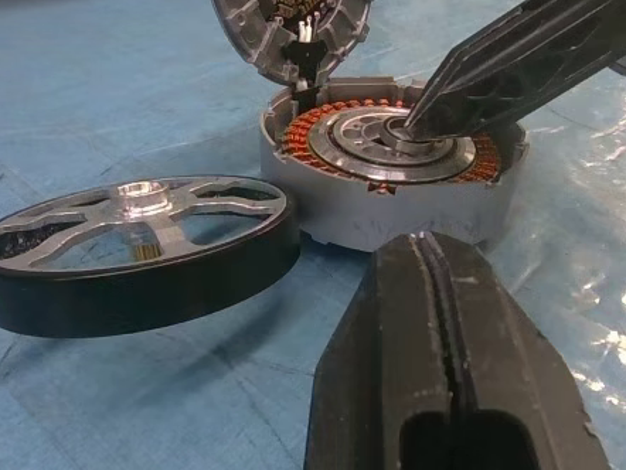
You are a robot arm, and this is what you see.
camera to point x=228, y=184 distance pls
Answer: Approximately 172 millimeters.
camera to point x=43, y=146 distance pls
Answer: Approximately 240 millimeters.
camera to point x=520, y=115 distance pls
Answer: Approximately 169 millimeters.
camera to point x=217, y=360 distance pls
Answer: Approximately 148 millimeters.
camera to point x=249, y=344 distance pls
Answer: Approximately 152 millimeters.
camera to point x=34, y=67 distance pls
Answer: Approximately 311 millimeters.
